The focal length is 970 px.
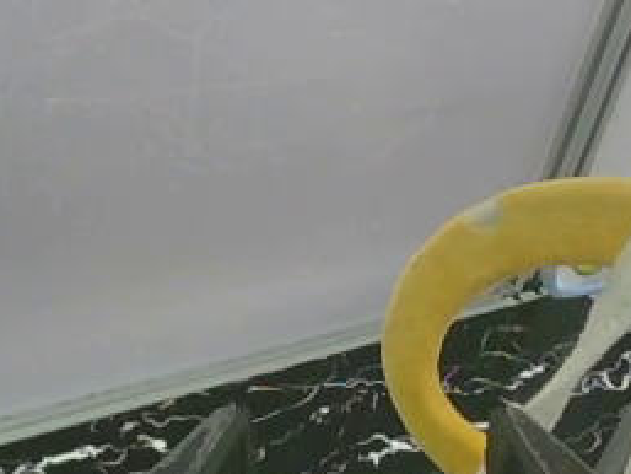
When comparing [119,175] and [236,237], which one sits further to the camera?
[236,237]

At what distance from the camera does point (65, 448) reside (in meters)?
0.652

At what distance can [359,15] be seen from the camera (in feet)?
2.278

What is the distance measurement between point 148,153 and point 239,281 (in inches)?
6.01

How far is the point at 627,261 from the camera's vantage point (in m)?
0.125

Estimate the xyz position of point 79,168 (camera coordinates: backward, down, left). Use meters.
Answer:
(-0.641, -0.044, 0.153)

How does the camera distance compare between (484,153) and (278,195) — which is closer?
(278,195)

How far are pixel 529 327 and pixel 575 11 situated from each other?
28.2 centimetres

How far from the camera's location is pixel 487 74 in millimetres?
794

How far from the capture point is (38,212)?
64.3 cm

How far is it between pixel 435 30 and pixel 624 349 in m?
0.350

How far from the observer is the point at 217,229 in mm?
732

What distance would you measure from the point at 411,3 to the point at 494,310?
1.020ft

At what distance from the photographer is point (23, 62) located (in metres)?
0.583

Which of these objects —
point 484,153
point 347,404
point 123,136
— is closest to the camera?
point 123,136

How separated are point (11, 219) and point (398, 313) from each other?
51.7 centimetres

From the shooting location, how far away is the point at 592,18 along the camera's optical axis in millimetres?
826

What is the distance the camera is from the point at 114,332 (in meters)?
0.732

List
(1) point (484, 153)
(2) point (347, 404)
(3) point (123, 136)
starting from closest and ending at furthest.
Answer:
(3) point (123, 136)
(2) point (347, 404)
(1) point (484, 153)

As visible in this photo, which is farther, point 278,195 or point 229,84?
point 278,195

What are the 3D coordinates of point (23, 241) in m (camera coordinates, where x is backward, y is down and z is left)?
(-0.649, 0.004, 0.192)

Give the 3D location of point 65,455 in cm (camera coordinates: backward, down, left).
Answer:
(-64.5, 14.7, 16.7)

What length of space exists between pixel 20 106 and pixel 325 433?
310mm
